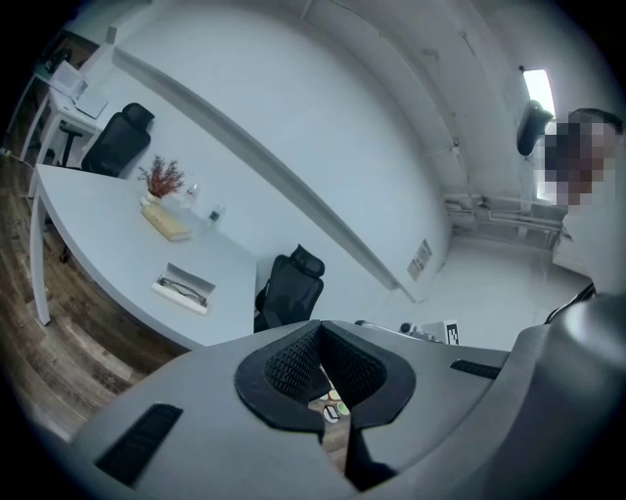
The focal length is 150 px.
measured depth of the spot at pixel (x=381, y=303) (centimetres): 199
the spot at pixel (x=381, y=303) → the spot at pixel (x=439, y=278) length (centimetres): 120
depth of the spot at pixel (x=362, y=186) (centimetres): 128
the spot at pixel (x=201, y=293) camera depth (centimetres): 38
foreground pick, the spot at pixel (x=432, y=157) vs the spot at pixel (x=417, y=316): spot at pixel (x=432, y=157)
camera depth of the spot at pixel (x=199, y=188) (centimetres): 93
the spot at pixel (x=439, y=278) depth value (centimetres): 209
